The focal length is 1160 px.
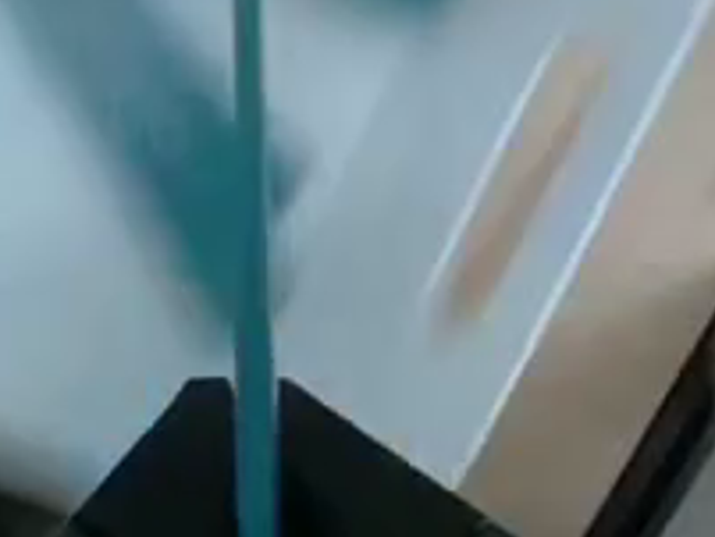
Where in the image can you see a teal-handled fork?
(247, 87)

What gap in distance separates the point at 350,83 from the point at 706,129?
97 millimetres

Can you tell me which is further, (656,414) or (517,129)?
(656,414)

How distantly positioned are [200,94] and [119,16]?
24 millimetres

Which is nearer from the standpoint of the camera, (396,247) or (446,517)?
(446,517)

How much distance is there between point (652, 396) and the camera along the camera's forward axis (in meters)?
0.320

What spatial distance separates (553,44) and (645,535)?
0.452ft

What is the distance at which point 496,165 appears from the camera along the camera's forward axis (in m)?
0.283

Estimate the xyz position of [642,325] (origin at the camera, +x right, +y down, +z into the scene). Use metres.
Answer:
(0.070, 0.014, 0.313)

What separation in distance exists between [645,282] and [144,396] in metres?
0.134

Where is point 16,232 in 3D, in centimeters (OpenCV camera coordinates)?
(-7.2, -0.8, 23.5)

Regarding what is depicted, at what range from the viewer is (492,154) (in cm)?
28.1

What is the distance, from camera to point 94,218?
0.241 metres

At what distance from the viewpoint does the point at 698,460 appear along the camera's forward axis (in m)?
0.334

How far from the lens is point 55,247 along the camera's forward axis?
0.239 metres

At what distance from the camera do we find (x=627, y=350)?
0.314 m

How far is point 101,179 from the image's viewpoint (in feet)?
0.788

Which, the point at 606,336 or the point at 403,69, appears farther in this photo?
the point at 606,336
